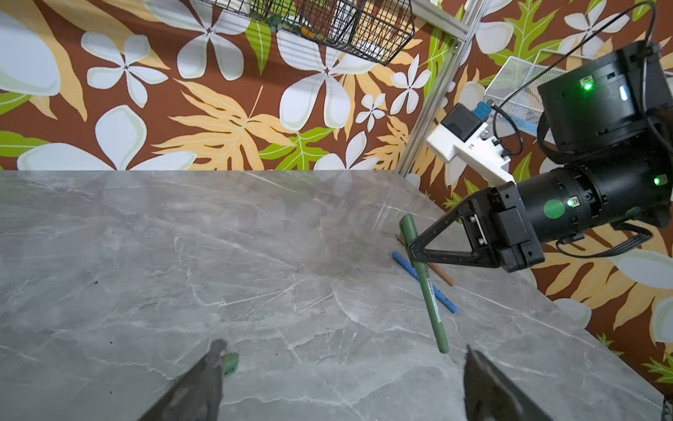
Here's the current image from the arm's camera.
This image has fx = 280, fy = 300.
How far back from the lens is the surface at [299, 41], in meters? 0.523 m
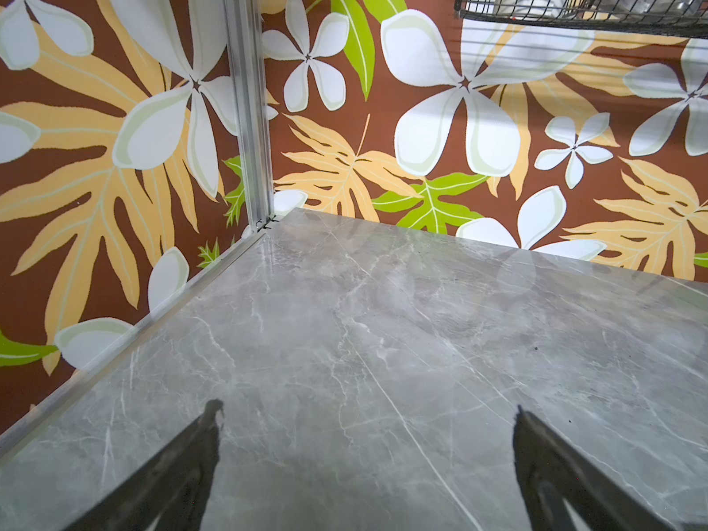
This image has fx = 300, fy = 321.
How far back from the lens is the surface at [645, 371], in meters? 0.292 m
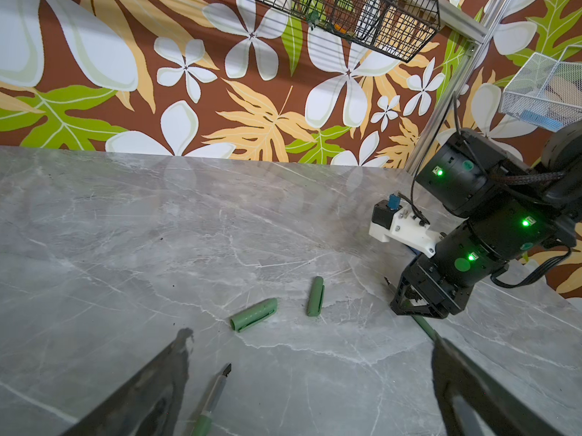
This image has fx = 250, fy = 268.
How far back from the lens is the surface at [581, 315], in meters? 0.449 m
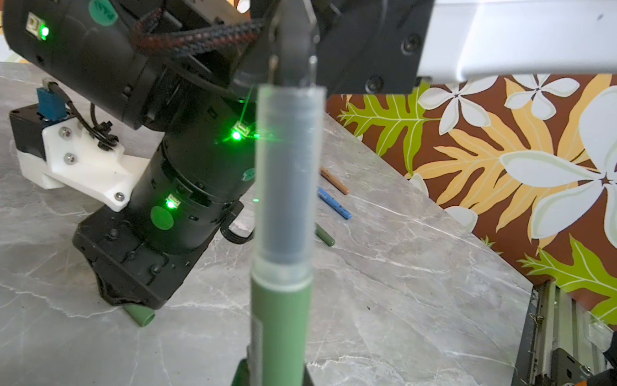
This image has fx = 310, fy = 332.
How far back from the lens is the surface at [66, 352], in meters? 0.199 m
